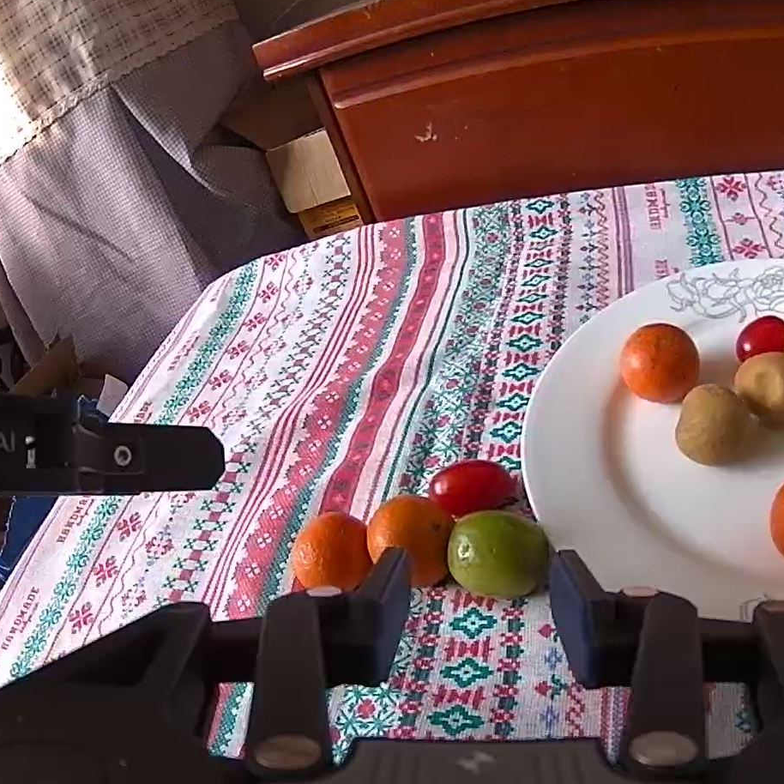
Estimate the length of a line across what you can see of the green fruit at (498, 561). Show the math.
Physical size ~ 2.8 cm
Edge pixels: (493, 598), (505, 511)
Size in the image = sqrt((505 - 493)**2 + (598 - 511)**2) = 88 px
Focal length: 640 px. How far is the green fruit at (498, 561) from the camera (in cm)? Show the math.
Depth = focal length * physical size / size in the image = 640 * 2.8 / 88 = 20.4 cm
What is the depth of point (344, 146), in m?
0.42
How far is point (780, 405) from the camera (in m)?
0.21
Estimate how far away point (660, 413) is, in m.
0.24
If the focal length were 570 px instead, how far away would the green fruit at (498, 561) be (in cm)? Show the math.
Depth = focal length * physical size / size in the image = 570 * 2.8 / 88 = 18.1 cm
